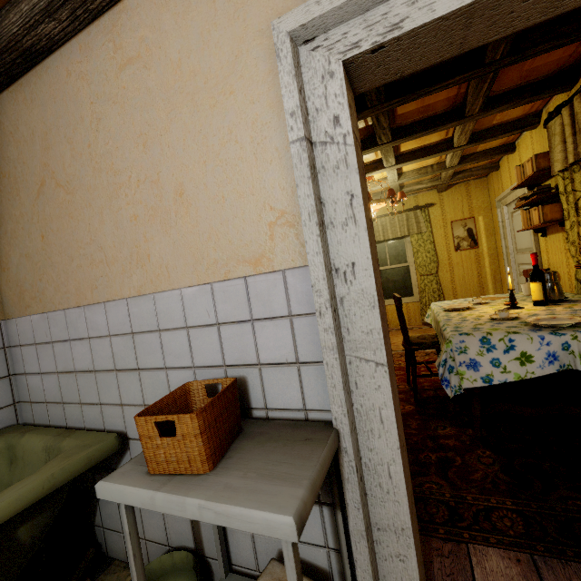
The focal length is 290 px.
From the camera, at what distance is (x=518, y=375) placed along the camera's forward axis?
1.81 m

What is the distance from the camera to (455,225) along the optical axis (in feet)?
19.7

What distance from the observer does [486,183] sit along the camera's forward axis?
18.9 ft

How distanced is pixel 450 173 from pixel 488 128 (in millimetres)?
1308

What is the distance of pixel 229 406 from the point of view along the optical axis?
41.3 inches

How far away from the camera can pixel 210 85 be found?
3.88ft

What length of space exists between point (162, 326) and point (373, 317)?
0.98 m

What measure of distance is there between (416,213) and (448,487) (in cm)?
545

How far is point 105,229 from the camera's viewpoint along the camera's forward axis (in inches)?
58.5

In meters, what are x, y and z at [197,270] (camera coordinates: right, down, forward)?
(-0.41, -0.09, 1.28)

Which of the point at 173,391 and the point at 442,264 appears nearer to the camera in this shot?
the point at 173,391

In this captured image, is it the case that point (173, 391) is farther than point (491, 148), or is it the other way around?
point (491, 148)

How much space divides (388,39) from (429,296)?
600 centimetres

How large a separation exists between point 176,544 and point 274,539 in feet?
1.98

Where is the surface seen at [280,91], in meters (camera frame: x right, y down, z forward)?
(-0.04, -0.73, 1.07)

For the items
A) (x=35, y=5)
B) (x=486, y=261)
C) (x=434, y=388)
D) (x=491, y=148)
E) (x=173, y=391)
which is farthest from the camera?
(x=486, y=261)

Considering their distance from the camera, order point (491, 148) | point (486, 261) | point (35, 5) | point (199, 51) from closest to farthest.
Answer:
1. point (199, 51)
2. point (35, 5)
3. point (491, 148)
4. point (486, 261)

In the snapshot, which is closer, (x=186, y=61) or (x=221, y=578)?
(x=186, y=61)

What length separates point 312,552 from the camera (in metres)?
1.17

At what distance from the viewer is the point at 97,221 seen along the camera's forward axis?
1.50m

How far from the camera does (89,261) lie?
1.55 metres

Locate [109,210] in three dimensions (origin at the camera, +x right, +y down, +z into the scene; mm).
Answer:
(-913, -405, 1465)

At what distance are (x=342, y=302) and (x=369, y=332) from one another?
0.45 ft
